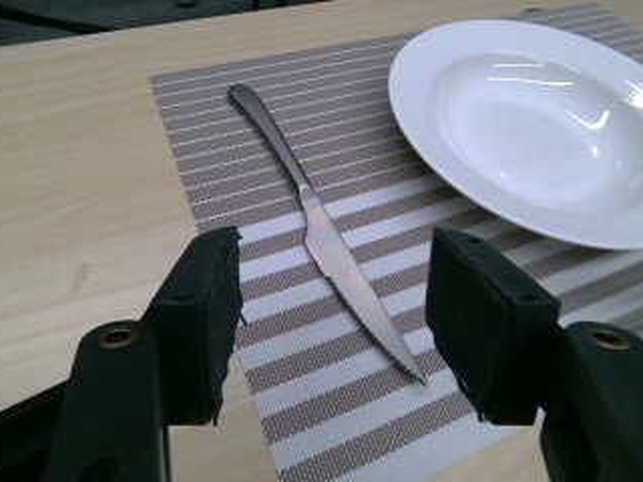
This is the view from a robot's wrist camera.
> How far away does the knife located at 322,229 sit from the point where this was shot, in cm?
24.8 centimetres
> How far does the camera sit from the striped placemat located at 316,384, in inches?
8.0 inches
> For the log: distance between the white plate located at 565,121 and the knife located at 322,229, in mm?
209 millimetres
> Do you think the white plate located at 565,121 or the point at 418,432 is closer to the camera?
The point at 418,432
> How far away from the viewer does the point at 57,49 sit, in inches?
12.4 inches
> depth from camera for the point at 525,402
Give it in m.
0.078 metres
